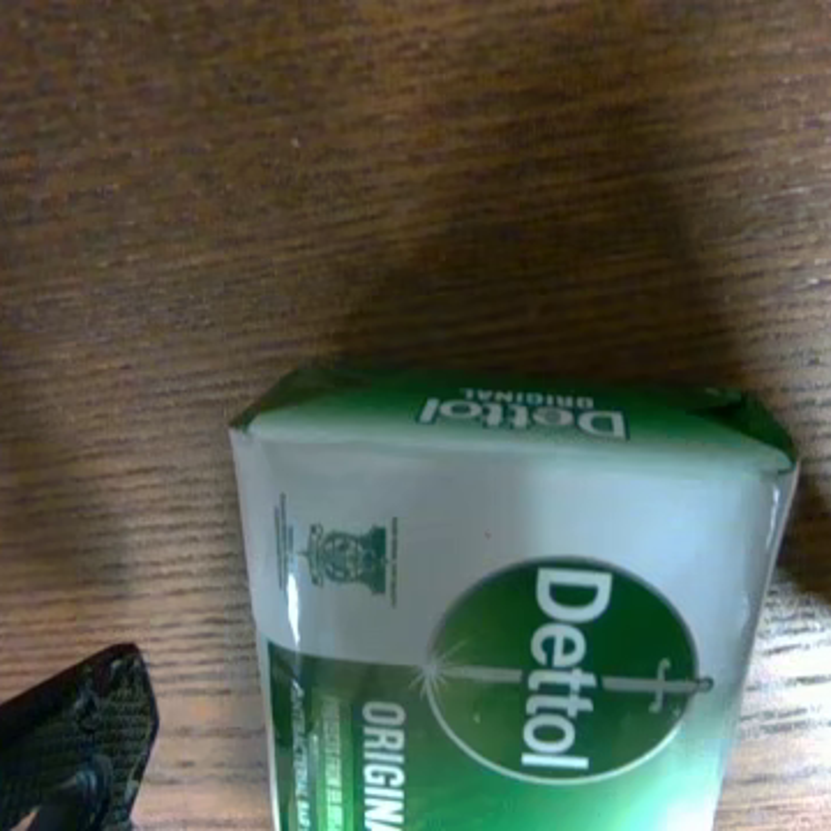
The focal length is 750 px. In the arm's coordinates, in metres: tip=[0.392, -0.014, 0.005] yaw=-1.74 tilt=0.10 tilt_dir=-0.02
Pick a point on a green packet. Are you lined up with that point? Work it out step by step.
Green packet: at (511, 532)
Spot straight below the gripper: (511, 688)
Error right in the image ≈ 0.000 m
Error up in the image ≈ 0.029 m
Image right, in the arm's axes = (cos(yaw), sin(yaw)) = (cos(-1.74), sin(-1.74)) = (-0.168, -0.986)
Image up, in the arm's axes = (-sin(yaw), cos(yaw)) = (0.986, -0.168)
Move = error right × image right + error up × image up = 0.000 × (-0.168, -0.986) + 0.029 × (0.986, -0.168) = (0.029, -0.005) m
Target = tip + move = (0.392, -0.014) + (0.029, -0.005) = (0.421, -0.019) m
Length of the move = √(0.029² + (-0.005)²) = 0.029 m
Lined up (within 0.02 m)? 0.029 ≥ 0.02, so no
